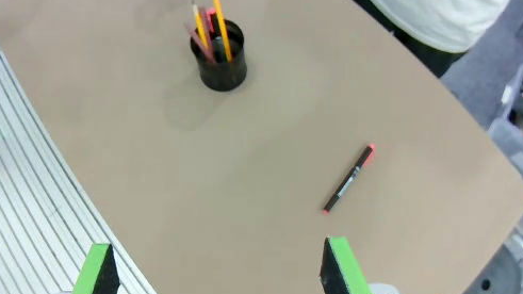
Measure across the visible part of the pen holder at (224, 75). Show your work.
Actual size ≈ 12.1 cm
Edges: (214, 19), (221, 91)
Size in the image = √((221 - 214)² + (91 - 19)²) = 72 px
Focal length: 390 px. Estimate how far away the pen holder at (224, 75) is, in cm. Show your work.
Distance from the camera = focal length × actual size / size in the image = 390 × 12.1 / 72 = 65.5 cm
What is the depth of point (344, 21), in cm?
66.7
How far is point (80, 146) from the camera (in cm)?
65.5
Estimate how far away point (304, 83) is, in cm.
64.0
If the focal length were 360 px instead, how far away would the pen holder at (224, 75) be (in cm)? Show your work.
Distance from the camera = focal length × actual size / size in the image = 360 × 12.1 / 72 = 60.5 cm
